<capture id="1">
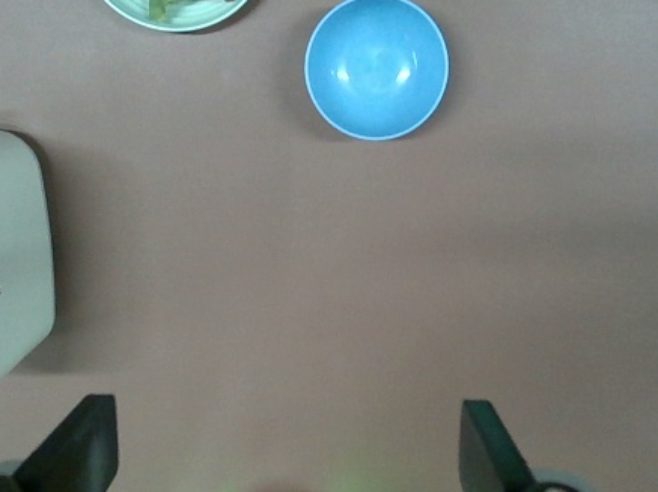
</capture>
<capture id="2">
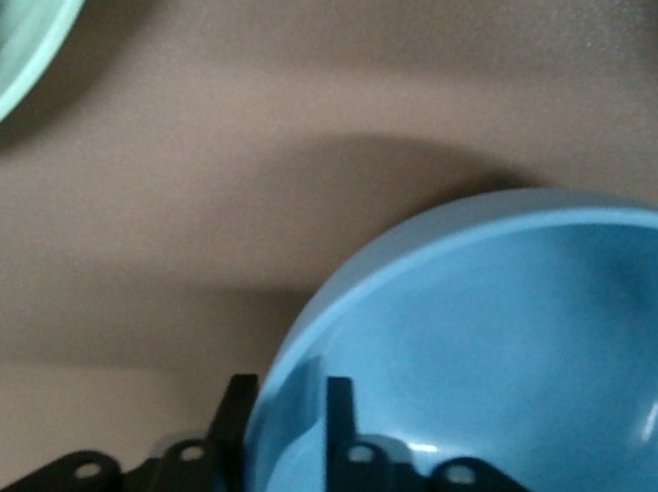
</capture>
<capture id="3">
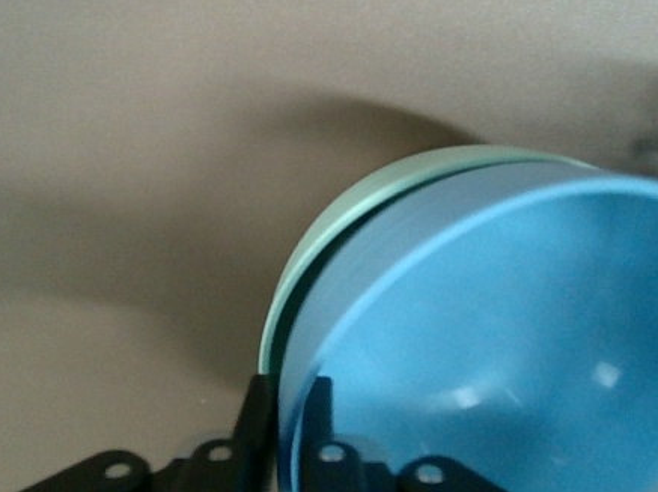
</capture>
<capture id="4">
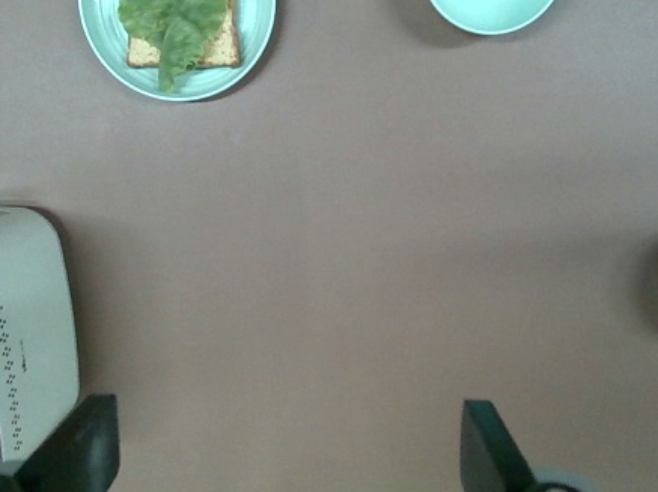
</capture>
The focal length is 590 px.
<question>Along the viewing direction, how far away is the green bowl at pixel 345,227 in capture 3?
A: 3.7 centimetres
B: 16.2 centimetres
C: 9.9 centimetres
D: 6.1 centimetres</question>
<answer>B: 16.2 centimetres</answer>
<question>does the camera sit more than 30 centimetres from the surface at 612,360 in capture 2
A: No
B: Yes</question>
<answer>A: No</answer>
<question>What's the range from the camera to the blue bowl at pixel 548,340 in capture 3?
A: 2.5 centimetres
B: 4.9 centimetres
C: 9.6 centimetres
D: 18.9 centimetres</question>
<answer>D: 18.9 centimetres</answer>
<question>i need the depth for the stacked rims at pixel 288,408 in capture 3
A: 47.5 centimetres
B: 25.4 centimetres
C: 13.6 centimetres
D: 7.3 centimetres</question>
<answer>C: 13.6 centimetres</answer>
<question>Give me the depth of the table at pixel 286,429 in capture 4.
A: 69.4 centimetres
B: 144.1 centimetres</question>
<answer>A: 69.4 centimetres</answer>
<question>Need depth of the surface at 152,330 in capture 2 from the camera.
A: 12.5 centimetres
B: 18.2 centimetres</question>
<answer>B: 18.2 centimetres</answer>
